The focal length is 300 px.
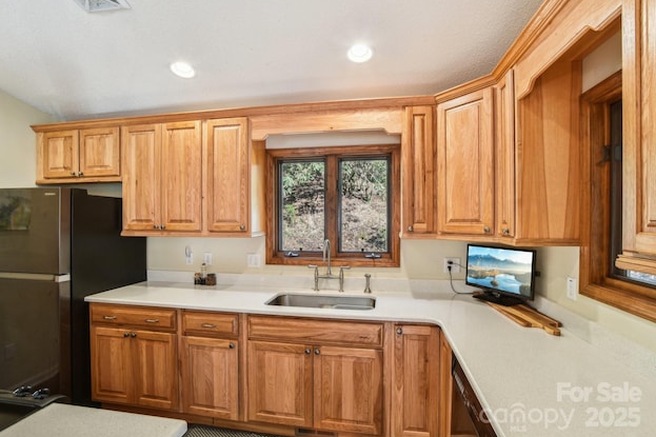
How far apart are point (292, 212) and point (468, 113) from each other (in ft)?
5.07

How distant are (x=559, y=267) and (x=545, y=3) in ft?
4.20

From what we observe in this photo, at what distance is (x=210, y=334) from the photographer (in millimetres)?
2035

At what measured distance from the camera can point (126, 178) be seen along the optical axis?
2.45 meters

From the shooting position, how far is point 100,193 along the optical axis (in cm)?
281

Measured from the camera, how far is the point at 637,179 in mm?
779

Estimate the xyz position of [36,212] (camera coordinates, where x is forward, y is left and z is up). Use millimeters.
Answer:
(2069, 1993, 43)

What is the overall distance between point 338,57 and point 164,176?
1.59m

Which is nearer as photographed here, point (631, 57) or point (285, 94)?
point (631, 57)

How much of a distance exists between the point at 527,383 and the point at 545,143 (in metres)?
1.10

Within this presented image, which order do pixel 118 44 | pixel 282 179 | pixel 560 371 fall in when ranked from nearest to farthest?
1. pixel 560 371
2. pixel 118 44
3. pixel 282 179

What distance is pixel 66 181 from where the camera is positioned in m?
2.61

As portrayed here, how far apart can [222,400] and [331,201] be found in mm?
1640

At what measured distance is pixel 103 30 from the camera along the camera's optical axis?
1.85 metres

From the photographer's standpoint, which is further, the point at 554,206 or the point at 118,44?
the point at 118,44

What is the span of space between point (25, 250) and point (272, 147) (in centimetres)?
187

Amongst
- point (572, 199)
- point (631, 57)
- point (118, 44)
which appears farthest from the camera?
point (118, 44)

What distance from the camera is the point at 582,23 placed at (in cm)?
106

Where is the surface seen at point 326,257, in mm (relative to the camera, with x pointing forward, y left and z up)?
(2532, 10, -327)

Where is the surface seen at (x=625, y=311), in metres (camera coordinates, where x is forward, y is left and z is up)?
(1.22, -1.20, -0.37)

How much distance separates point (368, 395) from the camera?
6.06 feet

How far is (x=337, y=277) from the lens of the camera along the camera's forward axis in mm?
2451
